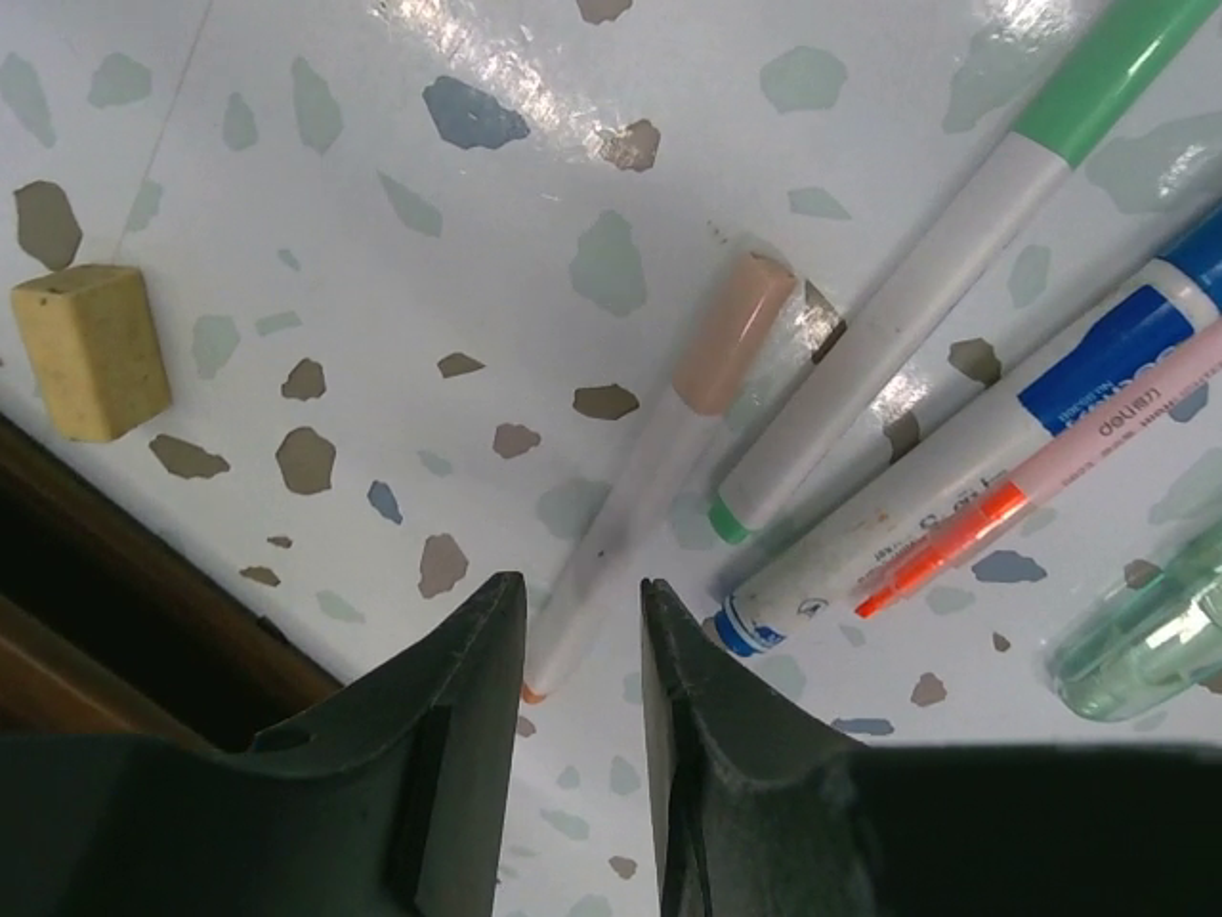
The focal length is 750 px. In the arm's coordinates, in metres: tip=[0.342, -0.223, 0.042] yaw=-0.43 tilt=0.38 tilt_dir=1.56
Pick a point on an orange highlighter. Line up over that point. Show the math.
Orange highlighter: pixel (1156, 386)
Where the gripper would land: (605, 512)
Offset right in the image ≈ 0.104 m
Offset up in the image ≈ 0.040 m
Image right, in the arm's axes = (cos(yaw), sin(yaw)) = (cos(-0.43), sin(-0.43)) = (0.909, -0.417)
Image up, in the arm's axes = (-sin(yaw), cos(yaw)) = (0.417, 0.909)
Move = offset right × image right + offset up × image up = 0.104 × (0.909, -0.417) + 0.040 × (0.417, 0.909) = (0.111, -0.007) m
Goal = tip + move = (0.342, -0.223) + (0.111, -0.007) = (0.453, -0.230) m
Distance to move = √(0.111² + (-0.007)²) = 0.111 m
Already lined up (within 0.02 m)? 0.111 ≥ 0.02, so no
